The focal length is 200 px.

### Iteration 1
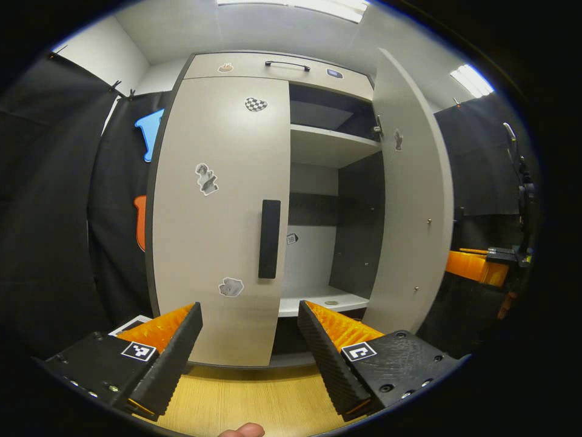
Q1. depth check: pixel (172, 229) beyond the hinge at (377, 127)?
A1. No

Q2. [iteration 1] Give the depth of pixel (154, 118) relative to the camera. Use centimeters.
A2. 62.9cm

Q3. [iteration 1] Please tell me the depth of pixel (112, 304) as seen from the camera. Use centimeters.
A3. 53.9cm


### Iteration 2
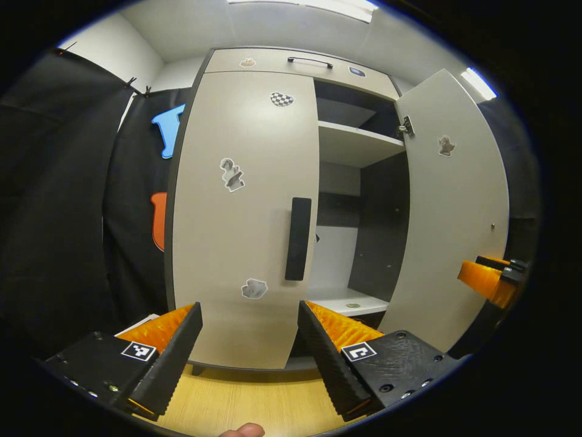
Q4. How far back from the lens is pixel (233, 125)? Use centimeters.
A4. 30.2cm

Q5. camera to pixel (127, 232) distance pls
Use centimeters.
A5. 60.6cm

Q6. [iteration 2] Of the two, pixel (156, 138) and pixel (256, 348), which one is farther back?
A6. Pixel (156, 138)

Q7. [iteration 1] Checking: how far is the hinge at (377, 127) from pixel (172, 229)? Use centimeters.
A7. 52.5cm

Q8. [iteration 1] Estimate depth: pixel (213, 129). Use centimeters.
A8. 30.8cm

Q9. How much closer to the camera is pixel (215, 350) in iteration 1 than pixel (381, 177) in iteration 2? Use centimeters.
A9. 20.0cm

